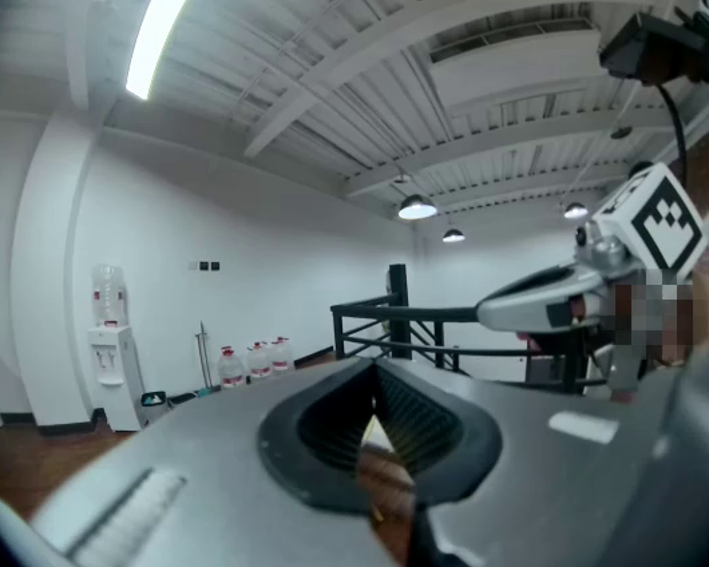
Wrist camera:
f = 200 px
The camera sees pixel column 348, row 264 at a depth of 3.6 meters.
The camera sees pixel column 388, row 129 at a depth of 2.0 meters.
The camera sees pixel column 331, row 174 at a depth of 3.1 meters.
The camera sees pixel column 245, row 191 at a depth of 2.1 meters.
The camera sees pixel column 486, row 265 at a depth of 5.0 meters.
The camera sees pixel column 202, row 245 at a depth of 1.8 meters.
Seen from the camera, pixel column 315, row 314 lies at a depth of 2.9 meters.
